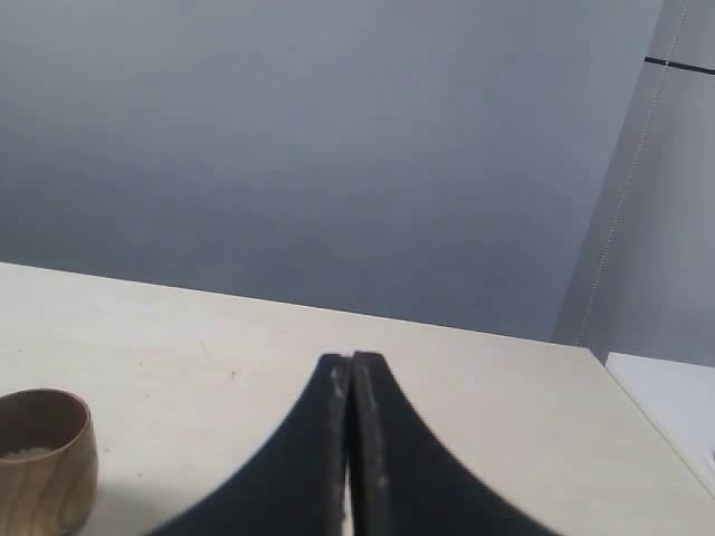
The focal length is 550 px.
How much distance separates the camera from the spot at pixel [585, 214]? (in cm) -> 94.3 centimeters
How much distance separates the camera from the spot at pixel [284, 237]? (in cm) -> 94.0 centimeters
How much distance separates the camera from the spot at pixel [506, 432]? (in cm) -> 53.7 centimeters
